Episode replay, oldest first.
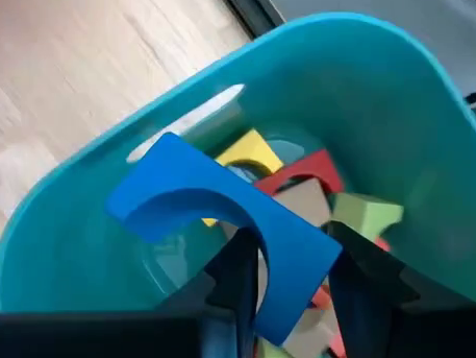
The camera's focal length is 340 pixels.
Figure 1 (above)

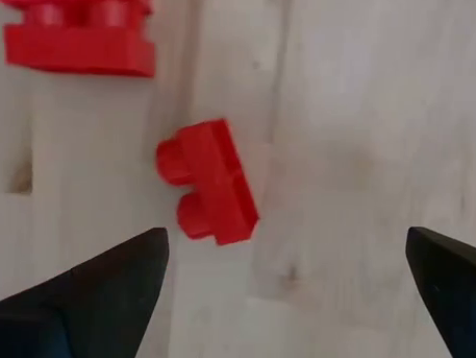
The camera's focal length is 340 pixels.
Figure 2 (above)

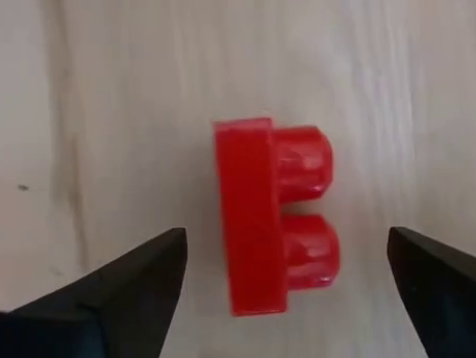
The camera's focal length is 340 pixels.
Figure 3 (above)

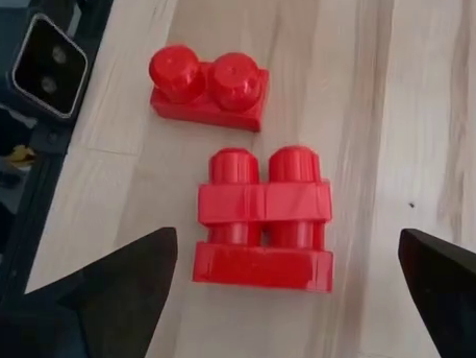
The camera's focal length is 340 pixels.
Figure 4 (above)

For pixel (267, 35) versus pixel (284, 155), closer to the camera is pixel (284, 155).
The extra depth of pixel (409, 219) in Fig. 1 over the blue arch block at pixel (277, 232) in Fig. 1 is 11.9cm.
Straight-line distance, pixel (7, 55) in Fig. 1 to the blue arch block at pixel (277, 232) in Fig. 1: 23.2cm.
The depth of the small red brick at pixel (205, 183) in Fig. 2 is 17.0cm.
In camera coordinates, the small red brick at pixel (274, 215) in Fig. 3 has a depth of 10.4cm.
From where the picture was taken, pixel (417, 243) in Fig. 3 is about 8.8cm away.
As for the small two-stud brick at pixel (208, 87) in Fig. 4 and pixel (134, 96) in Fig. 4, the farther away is pixel (134, 96) in Fig. 4.
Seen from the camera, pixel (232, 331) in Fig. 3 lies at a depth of 13.9cm.
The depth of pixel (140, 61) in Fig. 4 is 22.1cm.
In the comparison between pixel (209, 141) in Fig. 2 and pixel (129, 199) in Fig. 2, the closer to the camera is pixel (209, 141) in Fig. 2.
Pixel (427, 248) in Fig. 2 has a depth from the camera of 9.1cm.
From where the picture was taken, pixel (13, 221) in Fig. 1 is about 11.0cm away.
